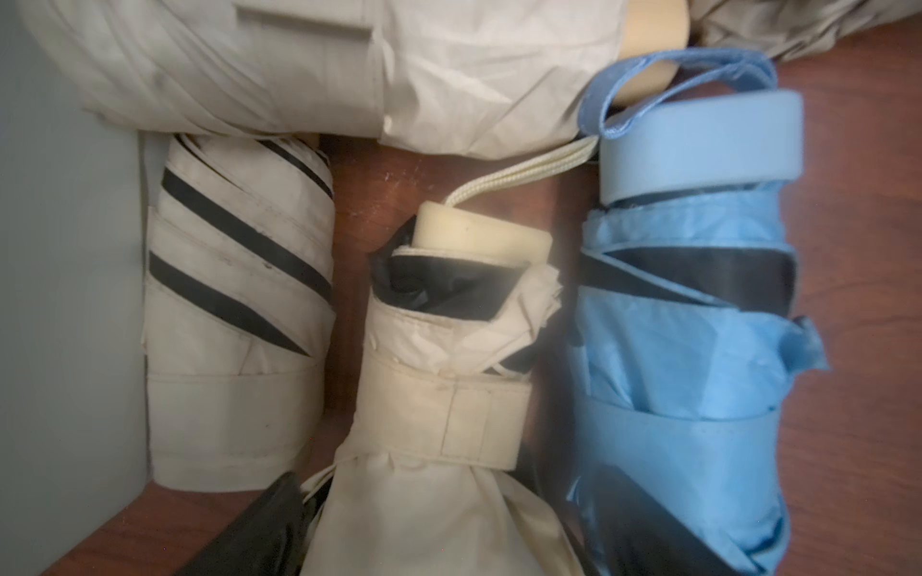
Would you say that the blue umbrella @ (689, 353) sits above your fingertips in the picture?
Yes.

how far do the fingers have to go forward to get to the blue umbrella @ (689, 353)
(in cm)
About 1.2 centimetres.

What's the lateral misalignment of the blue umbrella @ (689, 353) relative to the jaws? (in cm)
That's 6.6 centimetres right.

